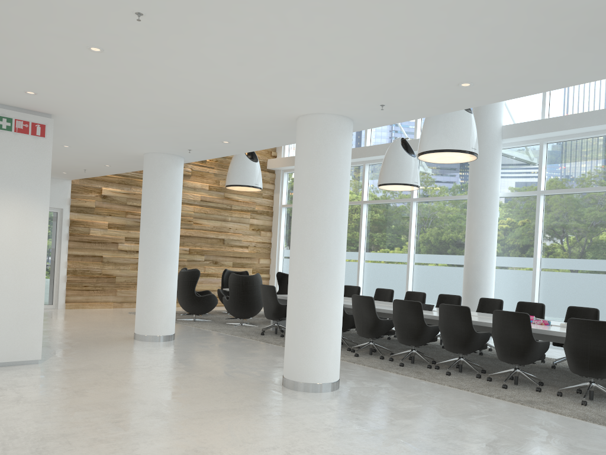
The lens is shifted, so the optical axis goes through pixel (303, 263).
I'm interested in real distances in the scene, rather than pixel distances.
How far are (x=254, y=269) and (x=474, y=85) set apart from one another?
1211cm

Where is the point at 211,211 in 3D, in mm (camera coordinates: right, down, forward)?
(-2636, -1500, 15129)

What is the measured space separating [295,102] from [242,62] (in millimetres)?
1114

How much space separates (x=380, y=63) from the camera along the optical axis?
4306 mm

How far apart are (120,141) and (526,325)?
6222mm

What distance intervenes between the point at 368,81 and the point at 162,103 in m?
2.38

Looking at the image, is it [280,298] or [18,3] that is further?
[280,298]

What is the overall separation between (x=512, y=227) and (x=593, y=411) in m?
6.56

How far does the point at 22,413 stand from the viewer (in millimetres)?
4540

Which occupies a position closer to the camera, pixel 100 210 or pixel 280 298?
pixel 280 298

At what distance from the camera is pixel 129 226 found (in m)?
13.6

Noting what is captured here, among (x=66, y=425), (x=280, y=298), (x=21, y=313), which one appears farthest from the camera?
(x=280, y=298)

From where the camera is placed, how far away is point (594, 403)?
5.96m

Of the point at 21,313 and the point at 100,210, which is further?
the point at 100,210

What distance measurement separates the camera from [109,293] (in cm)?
1330

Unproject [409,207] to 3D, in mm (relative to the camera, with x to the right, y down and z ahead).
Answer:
(2750, -1462, 13513)

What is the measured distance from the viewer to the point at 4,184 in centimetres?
619

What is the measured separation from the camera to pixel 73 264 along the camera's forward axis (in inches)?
499

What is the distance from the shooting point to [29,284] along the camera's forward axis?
6413mm

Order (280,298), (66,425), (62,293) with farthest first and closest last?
(62,293), (280,298), (66,425)

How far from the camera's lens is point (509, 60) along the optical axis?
13.5 feet

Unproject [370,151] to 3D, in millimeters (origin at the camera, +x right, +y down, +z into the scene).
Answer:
(1765, -2953, 13788)

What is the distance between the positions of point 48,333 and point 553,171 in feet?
33.5
